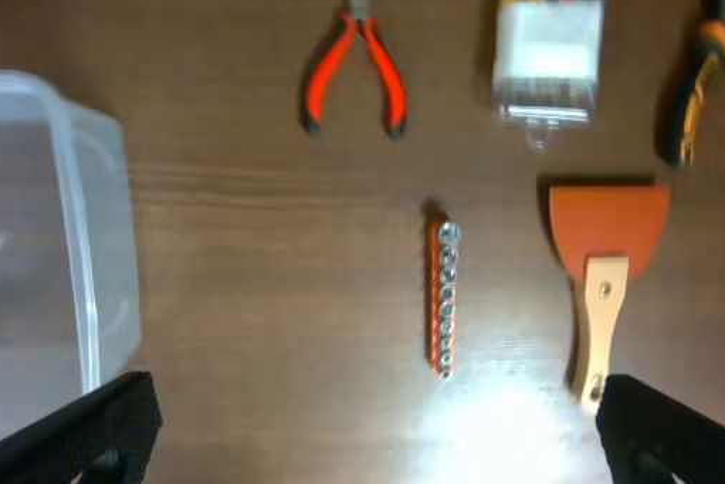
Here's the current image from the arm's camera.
**Question:** Which side should I shove the wooden handle near (602, 293) from, left or right, so it slides out of the frame across the more distant side edge?
**Answer:** Right

**Question:** Suppose the frame were flipped horizontally; would the orange-and-black pliers near (356, 22) then be leftward of the wooden handle near (602, 293)?
**Answer:** No

**Question:** Which horizontal direction in the camera image points from the orange scraper near (609, 219) toward the orange-and-black pliers near (356, 22): left or right?
**Answer:** Left

**Question:** Suppose the lens faces south horizontally: is the orange scraper near (609, 219) more to the west or east of the image centre?
**Answer:** West

